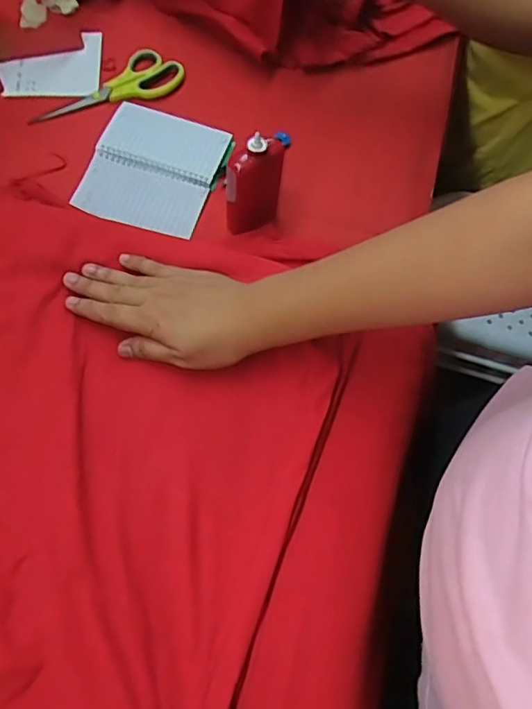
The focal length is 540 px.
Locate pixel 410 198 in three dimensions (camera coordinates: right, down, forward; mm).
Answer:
(166, -179, 624)

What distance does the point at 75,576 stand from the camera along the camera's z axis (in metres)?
0.398

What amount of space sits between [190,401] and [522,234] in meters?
0.278

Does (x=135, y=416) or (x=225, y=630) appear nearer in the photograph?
(x=225, y=630)

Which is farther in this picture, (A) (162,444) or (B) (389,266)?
(A) (162,444)

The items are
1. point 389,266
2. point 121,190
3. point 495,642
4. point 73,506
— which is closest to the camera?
point 495,642

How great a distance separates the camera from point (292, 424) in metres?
0.463

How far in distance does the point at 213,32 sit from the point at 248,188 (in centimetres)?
28.4

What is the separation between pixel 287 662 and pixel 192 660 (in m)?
0.080

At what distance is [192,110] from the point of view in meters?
0.635

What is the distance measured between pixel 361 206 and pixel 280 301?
0.244 meters

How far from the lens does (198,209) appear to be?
589 millimetres

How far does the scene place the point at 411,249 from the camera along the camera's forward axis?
37.0 cm

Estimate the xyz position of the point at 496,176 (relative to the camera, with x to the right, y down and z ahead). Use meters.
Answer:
(0.375, -0.290, 0.887)

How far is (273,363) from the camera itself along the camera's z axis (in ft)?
1.549

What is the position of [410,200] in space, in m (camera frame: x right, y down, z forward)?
(0.166, -0.176, 0.624)

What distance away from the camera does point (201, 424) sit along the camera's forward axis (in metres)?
0.455

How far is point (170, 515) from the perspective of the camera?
0.433 meters

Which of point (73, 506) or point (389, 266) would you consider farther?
point (73, 506)

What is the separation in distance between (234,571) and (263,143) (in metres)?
0.365

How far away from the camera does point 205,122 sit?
63.5 cm

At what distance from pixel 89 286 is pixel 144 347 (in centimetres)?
8.2

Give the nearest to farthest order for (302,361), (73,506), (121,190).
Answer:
(73,506), (302,361), (121,190)
